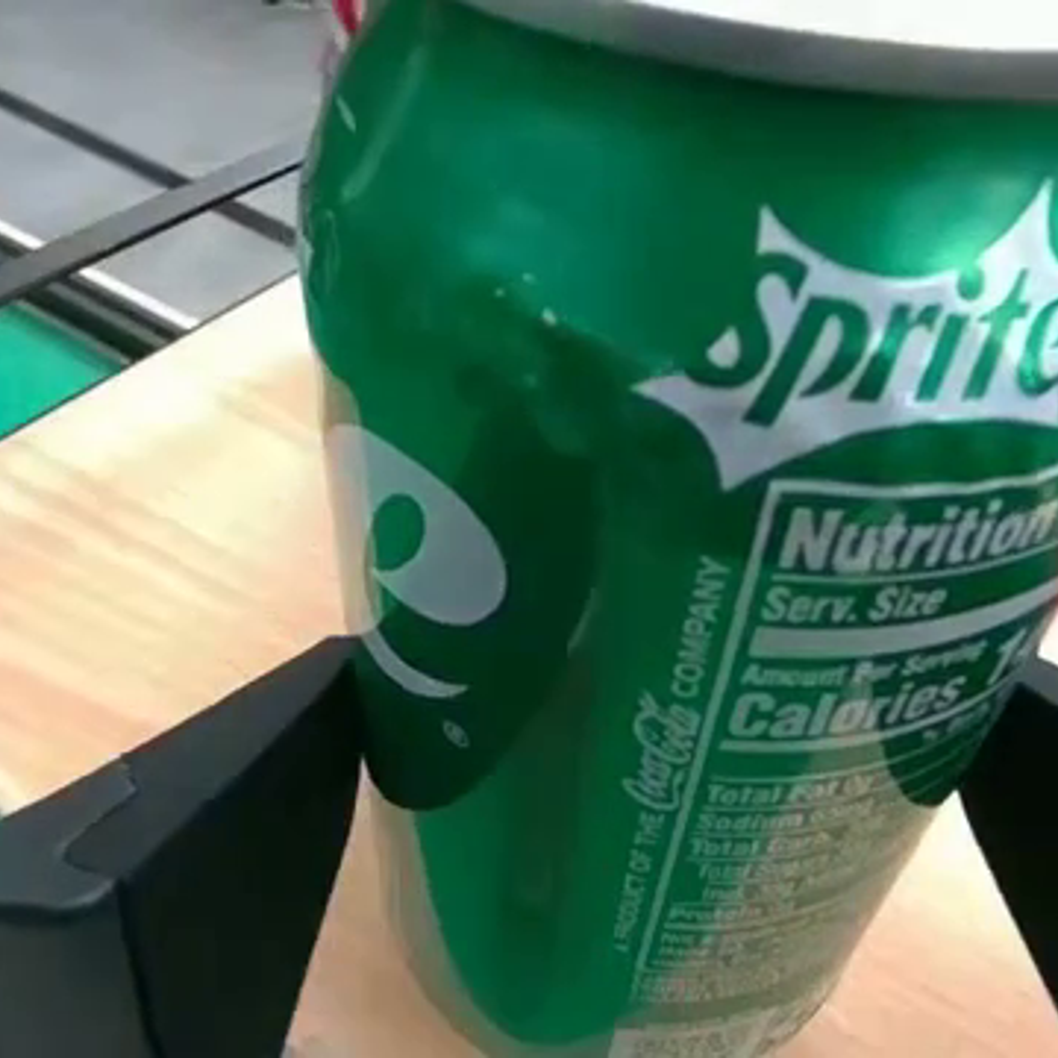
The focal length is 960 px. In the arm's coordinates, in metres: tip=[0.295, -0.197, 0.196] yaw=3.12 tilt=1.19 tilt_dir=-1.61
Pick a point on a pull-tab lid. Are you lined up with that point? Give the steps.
Pull-tab lid: at (980, 48)
Going straight down, the gripper lands at: (632, 899)
Offset right in the picture ~ 0.005 m
Offset up in the picture ~ -0.016 m (measured parallel to the ground, though from here the point appears above the landing spot)
Picture right, in the arm's axes = (cos(yaw), sin(yaw)) = (cos(3.12), sin(3.12)) = (-1.000, 0.022)
Picture up, in the arm's axes = (-sin(yaw), cos(yaw)) = (-0.022, -1.000)
Move = offset right * picture right + offset up * picture up = 0.005 * (-1.000, 0.022) + (-0.016) * (-0.022, -1.000) = (-0.005, 0.016) m
Target = tip + move = (0.295, -0.197) + (-0.005, 0.016) = (0.290, -0.181) m
Length of the move = sqrt((-0.005)**2 + 0.016**2) = 0.017 m
Lined up (within 0.02 m)? 0.017 < 0.02, so yes
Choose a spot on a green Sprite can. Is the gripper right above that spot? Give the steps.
Green Sprite can: at (762, 260)
Going straight down, the gripper lands at: (632, 899)
Offset right in the picture ~ -0.004 m
Offset up in the picture ~ -0.018 m (measured parallel to the ground, though from here the point appears above the landing spot)
Picture right, in the arm's axes = (cos(yaw), sin(yaw)) = (cos(3.12), sin(3.12)) = (-1.000, 0.022)
Picture up, in the arm's axes = (-sin(yaw), cos(yaw)) = (-0.022, -1.000)
Move = offset right * picture right + offset up * picture up = -0.004 * (-1.000, 0.022) + (-0.018) * (-0.022, -1.000) = (0.004, 0.018) m
Target = tip + move = (0.295, -0.197) + (0.004, 0.018) = (0.299, -0.179) m
Length of the move = sqrt(0.004**2 + 0.018**2) = 0.018 m
Lined up (within 0.02 m)? 0.018 < 0.02, so yes
